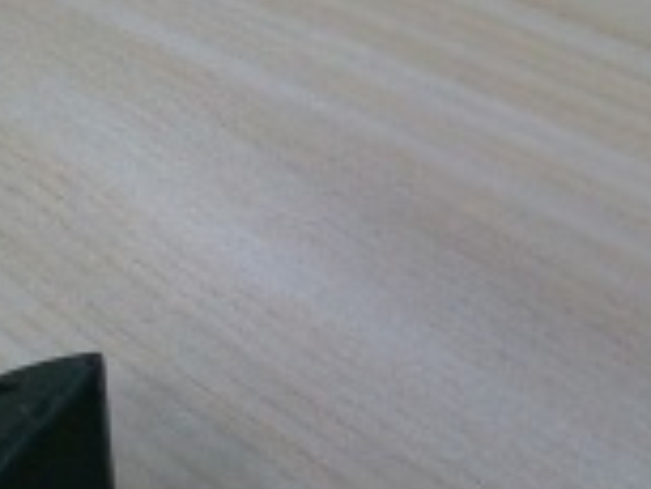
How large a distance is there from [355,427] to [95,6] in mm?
81

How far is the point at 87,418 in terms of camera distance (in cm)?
8.2

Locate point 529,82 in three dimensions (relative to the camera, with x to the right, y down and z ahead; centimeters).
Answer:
(3.0, -2.3, 13.6)

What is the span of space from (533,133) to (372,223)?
2.7 cm

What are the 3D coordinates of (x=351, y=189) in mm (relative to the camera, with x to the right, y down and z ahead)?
(4, -7, 127)

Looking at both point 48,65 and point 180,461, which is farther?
point 48,65

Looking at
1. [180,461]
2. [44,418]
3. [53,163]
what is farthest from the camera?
[53,163]

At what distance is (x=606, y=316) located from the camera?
114 millimetres

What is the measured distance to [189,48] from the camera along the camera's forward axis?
0.143 meters

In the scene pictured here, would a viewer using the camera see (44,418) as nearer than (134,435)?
Yes

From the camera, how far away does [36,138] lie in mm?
136

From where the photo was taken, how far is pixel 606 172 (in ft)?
0.413

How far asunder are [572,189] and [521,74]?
0.071 ft

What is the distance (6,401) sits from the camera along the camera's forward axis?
0.077m

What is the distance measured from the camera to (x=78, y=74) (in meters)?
0.142

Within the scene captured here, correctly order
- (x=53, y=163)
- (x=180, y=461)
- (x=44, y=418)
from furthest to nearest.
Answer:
(x=53, y=163)
(x=180, y=461)
(x=44, y=418)

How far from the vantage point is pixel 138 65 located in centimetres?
14.2

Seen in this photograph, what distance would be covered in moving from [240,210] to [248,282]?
1.1 cm

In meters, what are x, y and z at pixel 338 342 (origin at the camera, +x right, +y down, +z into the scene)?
(0.002, 0.012, 0.115)

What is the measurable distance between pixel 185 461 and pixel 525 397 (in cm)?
4.1

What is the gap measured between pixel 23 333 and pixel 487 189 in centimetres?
6.3

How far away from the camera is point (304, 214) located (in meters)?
0.126
